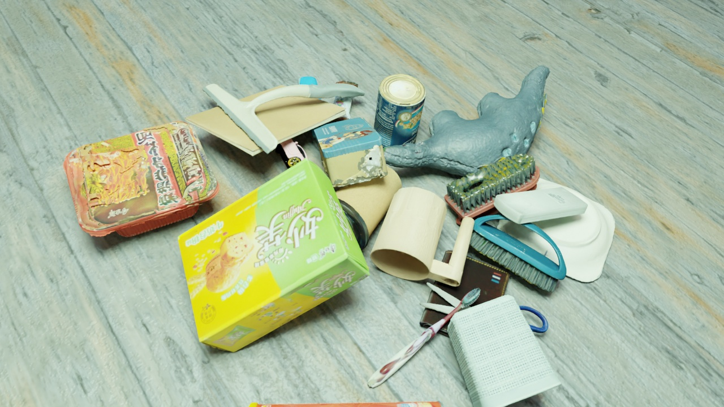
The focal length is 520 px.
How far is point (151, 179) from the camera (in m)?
0.707
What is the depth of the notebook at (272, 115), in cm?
82.8
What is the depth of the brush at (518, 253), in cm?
72.3
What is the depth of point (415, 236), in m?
0.670
